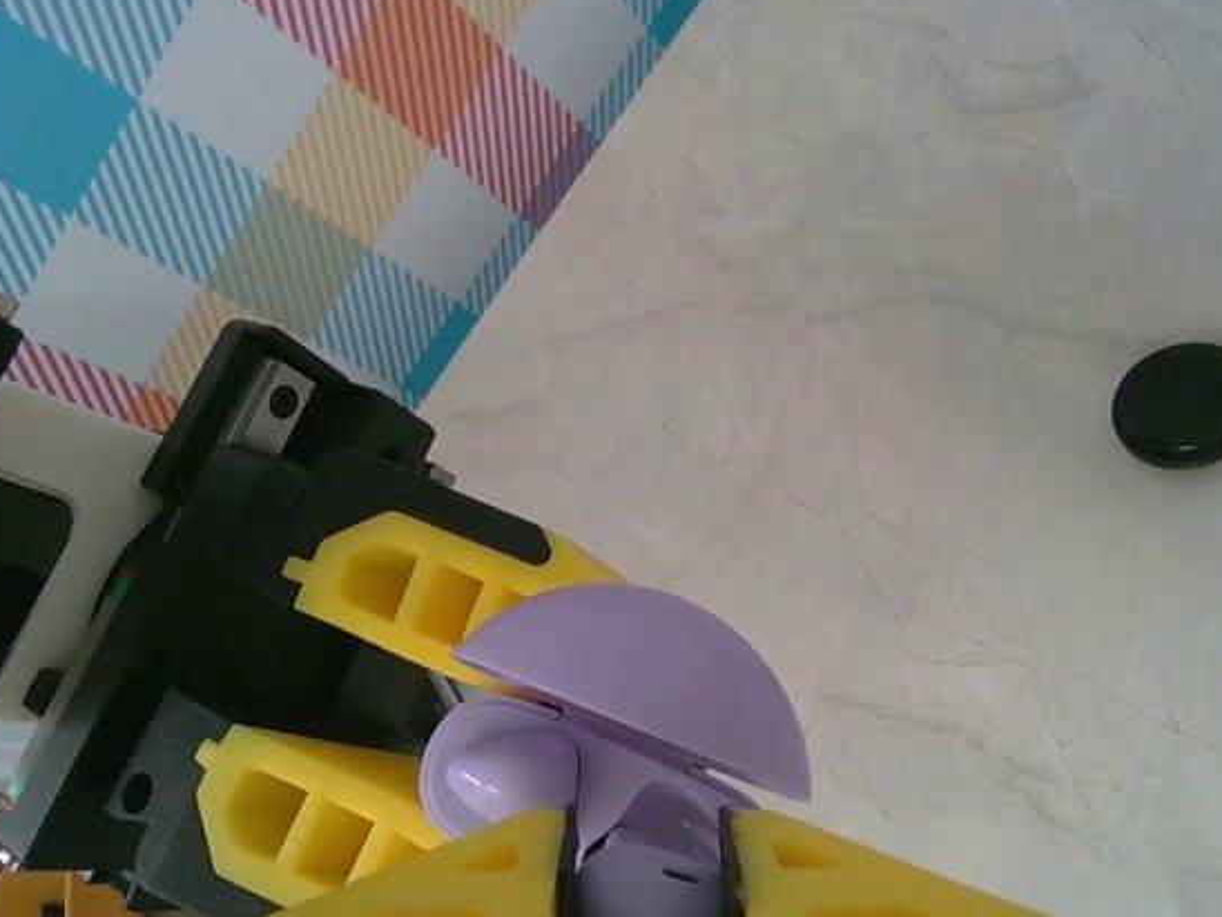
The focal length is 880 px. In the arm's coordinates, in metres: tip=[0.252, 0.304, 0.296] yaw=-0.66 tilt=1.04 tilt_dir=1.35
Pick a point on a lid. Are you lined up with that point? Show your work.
Lid: at (627, 657)
Going straight down, the gripper lands at: (648, 857)
Error right in the image ≈ -0.004 m
Error up in the image ≈ 0.023 m
Image right, in the arm's axes = (cos(yaw), sin(yaw)) = (cos(-0.66), sin(-0.66)) = (0.790, -0.613)
Image up, in the arm's axes = (-sin(yaw), cos(yaw)) = (0.613, 0.790)
Move = error right * image right + error up * image up = -0.004 * (0.790, -0.613) + 0.023 * (0.613, 0.790) = (0.011, 0.021) m
Goal = tip + move = (0.252, 0.304) + (0.011, 0.021) = (0.263, 0.325) m
Length of the move = sqrt(0.011^2 + 0.021^2) = 0.024 m
Lined up (within 0.02 m)? 0.024 >= 0.02, so no
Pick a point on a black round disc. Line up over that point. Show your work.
Black round disc: at (1187, 407)
Going straight down, the gripper lands at: (648, 857)
Error right in the image ≈ 0.059 m
Error up in the image ≈ 0.169 m
Image right, in the arm's axes = (cos(yaw), sin(yaw)) = (cos(-0.66), sin(-0.66)) = (0.790, -0.613)
Image up, in the arm's axes = (-sin(yaw), cos(yaw)) = (0.613, 0.790)
Move = error right * image right + error up * image up = 0.059 * (0.790, -0.613) + 0.169 * (0.613, 0.790) = (0.150, 0.097) m
Goal = tip + move = (0.252, 0.304) + (0.150, 0.097) = (0.402, 0.401) m
Length of the move = sqrt(0.150^2 + 0.097^2) = 0.179 m
Lined up before moving (within 0.02 m)? 0.179 >= 0.02, so no
